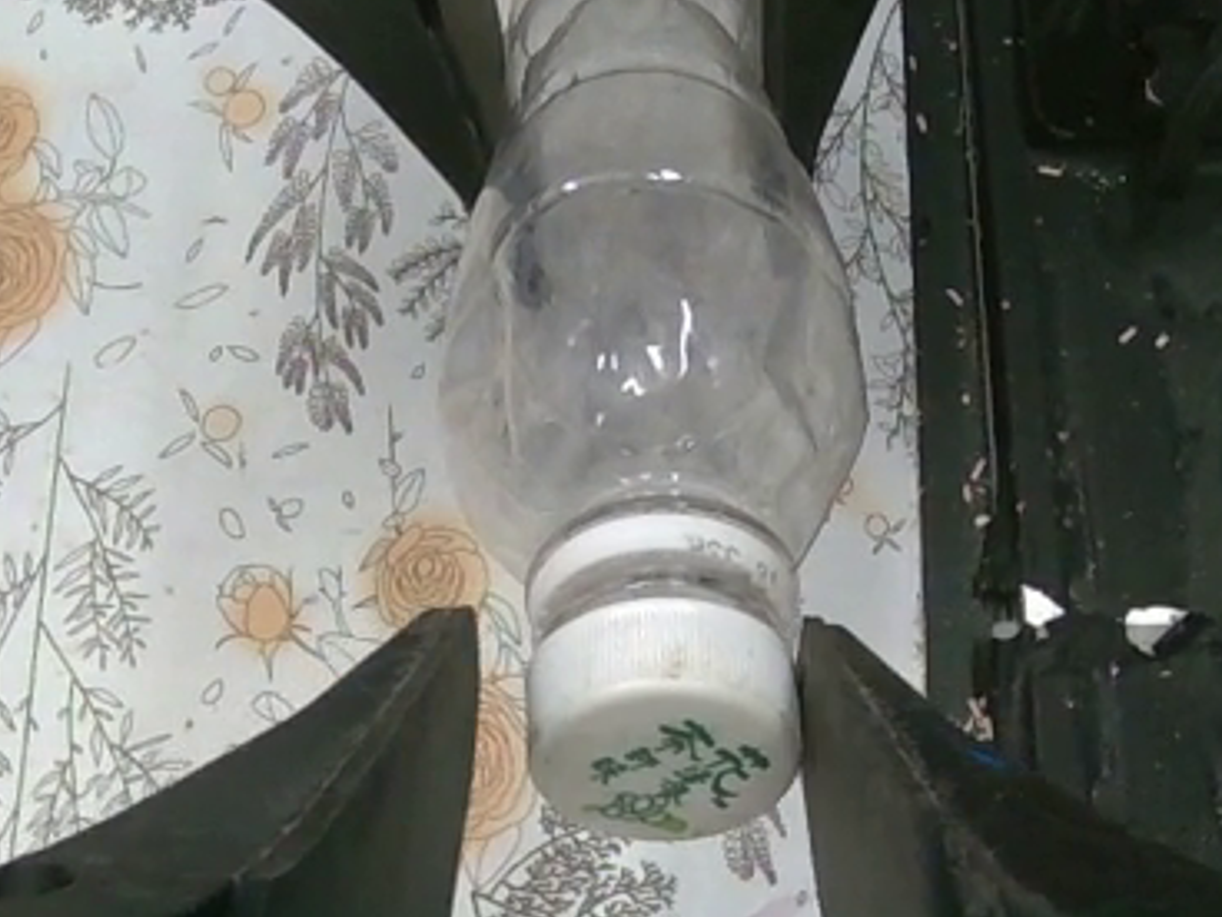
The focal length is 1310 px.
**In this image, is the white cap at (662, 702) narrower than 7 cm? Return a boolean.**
true

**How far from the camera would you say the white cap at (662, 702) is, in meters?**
about 0.130 m

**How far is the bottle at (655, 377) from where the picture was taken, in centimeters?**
about 15.6 cm

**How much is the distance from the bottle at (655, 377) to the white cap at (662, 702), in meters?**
about 0.043 m

